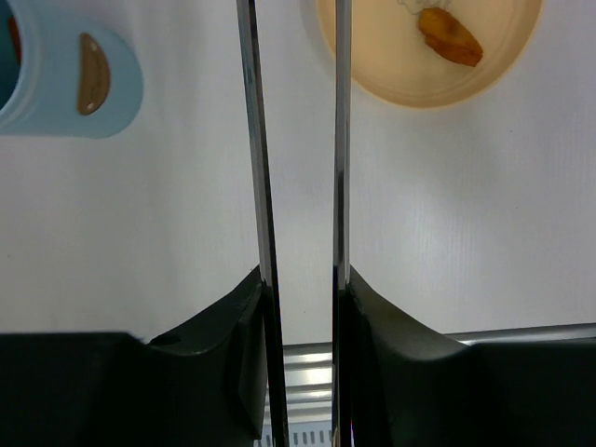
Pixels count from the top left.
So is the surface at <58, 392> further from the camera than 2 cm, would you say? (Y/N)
Y
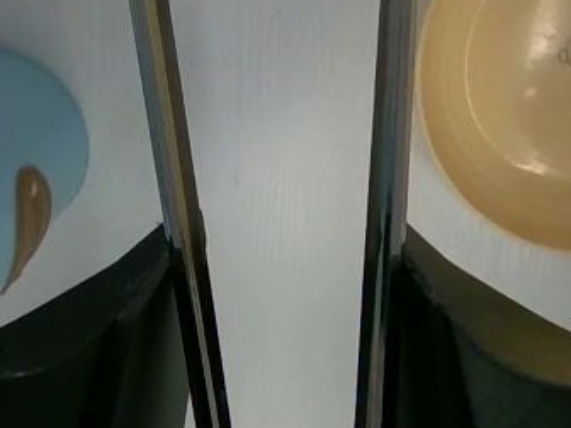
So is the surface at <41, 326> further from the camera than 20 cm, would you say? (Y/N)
N
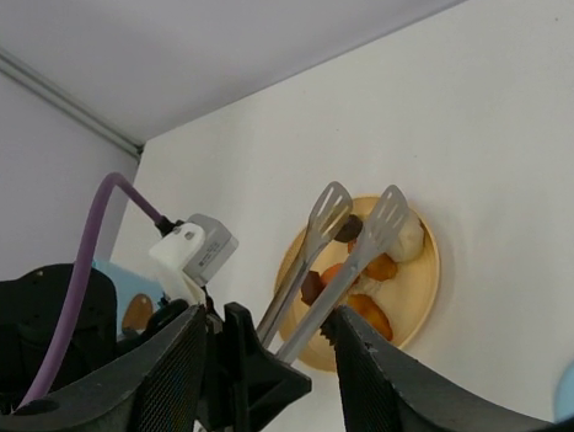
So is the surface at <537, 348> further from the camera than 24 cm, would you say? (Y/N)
Y
